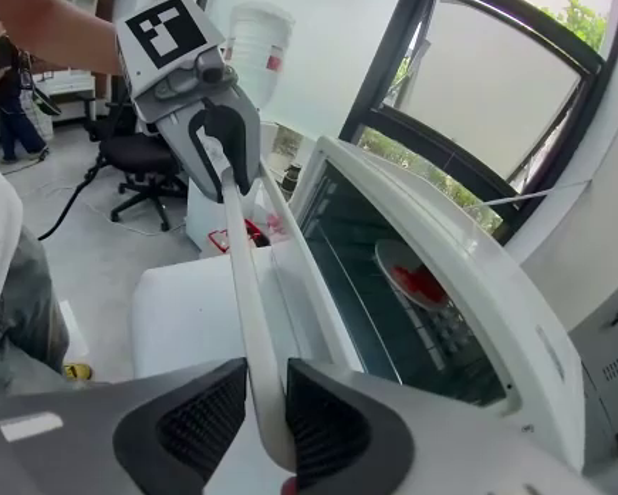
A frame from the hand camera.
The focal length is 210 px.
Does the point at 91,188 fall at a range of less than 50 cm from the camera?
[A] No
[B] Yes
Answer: A
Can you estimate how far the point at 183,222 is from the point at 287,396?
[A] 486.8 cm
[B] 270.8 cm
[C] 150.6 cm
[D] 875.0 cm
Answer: C
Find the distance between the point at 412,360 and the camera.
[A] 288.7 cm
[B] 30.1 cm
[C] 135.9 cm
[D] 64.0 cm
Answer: B
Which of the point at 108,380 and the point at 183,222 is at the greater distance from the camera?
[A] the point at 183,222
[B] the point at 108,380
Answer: A
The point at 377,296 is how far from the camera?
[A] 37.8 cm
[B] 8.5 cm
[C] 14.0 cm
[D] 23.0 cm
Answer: A
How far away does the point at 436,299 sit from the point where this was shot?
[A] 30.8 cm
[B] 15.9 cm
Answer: A
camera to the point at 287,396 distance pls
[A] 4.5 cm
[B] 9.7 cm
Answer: B
